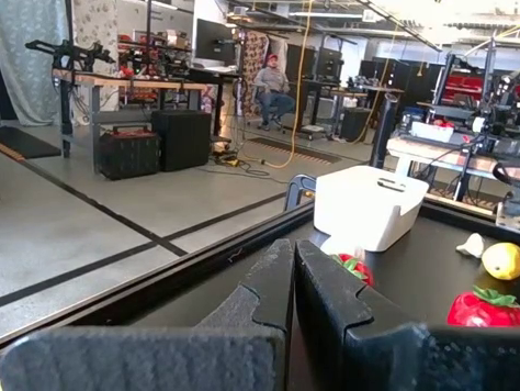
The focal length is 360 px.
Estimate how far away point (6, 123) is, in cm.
422.3
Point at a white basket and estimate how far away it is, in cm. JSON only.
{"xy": [369, 199], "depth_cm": 52.4}
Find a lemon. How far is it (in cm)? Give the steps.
Position in the image: (504, 255)
Endpoints: (504, 243), (504, 279)
Span in the image = 279 - 243 = 36 px
True span ≈ 5.1 cm
Distance from the camera = focal length · true span / span in the image = 360 · 5.1 / 36 = 51.0 cm
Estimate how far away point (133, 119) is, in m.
3.544
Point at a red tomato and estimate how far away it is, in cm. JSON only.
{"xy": [484, 308], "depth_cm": 32.6}
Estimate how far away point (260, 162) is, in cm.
441.8
